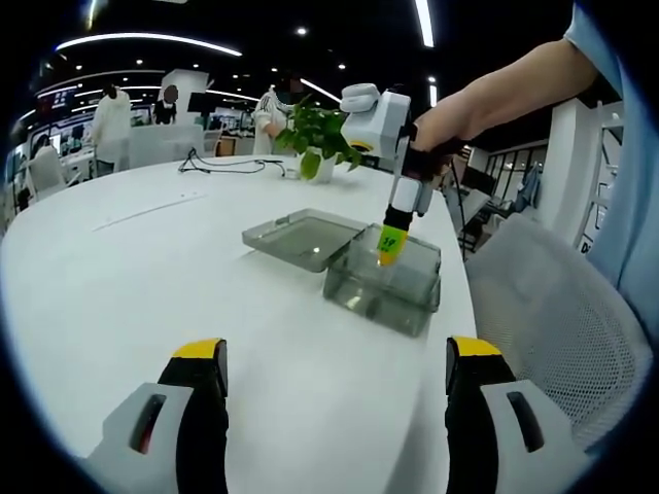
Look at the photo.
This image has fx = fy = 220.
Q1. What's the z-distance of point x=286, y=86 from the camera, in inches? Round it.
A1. about 48 in

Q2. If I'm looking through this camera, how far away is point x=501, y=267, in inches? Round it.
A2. about 12 in

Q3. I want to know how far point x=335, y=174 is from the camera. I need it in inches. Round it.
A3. about 42 in

